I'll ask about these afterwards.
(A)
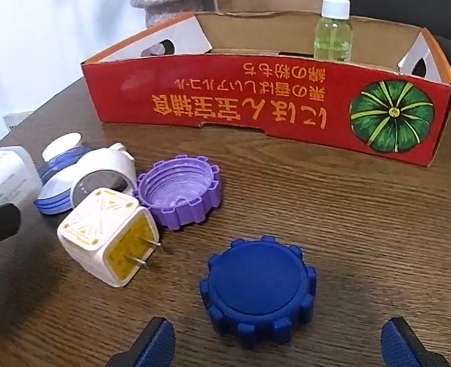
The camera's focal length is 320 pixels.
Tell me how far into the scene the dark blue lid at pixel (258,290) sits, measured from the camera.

It's 5.1 inches away.

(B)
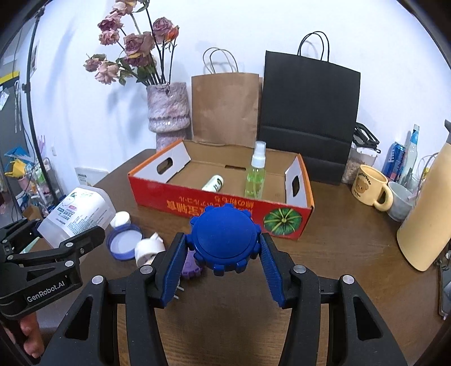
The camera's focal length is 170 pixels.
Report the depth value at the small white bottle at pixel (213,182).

Close to 13.8 inches.

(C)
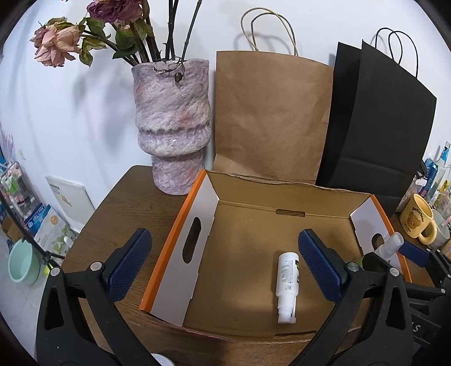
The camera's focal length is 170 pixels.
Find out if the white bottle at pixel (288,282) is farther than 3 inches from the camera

yes

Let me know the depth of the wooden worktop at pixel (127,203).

About 11.7 inches from the camera.

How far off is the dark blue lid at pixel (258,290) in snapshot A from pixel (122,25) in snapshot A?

roughly 26.4 inches

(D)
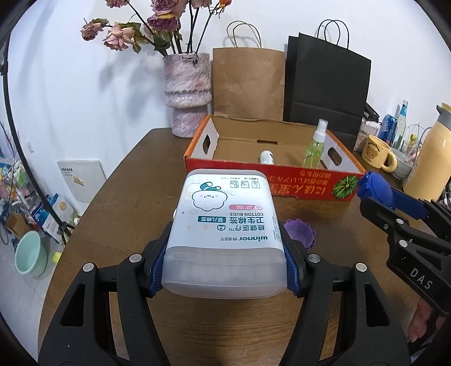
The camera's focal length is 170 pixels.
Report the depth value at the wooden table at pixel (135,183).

Around 12.4 inches.

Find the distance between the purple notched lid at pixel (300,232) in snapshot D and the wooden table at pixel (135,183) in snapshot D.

Roughly 12.1 inches in a straight line.

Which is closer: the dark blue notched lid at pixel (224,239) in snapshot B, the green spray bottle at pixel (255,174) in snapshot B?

I'd say the dark blue notched lid.

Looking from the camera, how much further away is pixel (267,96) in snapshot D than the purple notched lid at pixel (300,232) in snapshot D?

The gap is 8.4 inches.

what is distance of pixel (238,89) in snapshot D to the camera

Roughly 17.0 inches.

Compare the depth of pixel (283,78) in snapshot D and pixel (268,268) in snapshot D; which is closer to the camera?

It's pixel (268,268) in snapshot D.

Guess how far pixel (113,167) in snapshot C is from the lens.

Around 17.6 inches.

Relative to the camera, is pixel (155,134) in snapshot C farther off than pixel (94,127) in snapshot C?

no

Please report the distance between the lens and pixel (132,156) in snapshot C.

16.4 inches from the camera.

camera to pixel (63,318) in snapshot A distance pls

Depth: 5.9 inches.

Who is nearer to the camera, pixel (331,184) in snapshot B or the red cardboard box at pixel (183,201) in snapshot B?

The red cardboard box at pixel (183,201) in snapshot B sits closer.

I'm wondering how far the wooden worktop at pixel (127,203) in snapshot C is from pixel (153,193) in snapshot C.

They're about 2.3 inches apart.

